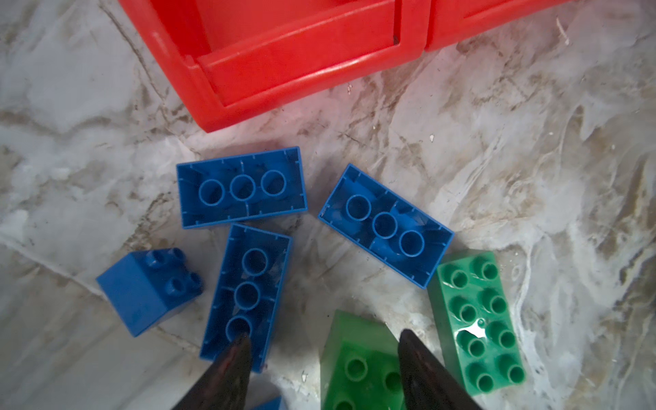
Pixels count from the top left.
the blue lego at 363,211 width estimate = 3.2 centimetres
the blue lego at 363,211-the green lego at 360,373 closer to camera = the green lego
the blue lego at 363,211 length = 6.5 centimetres
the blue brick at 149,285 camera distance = 10.5 centimetres
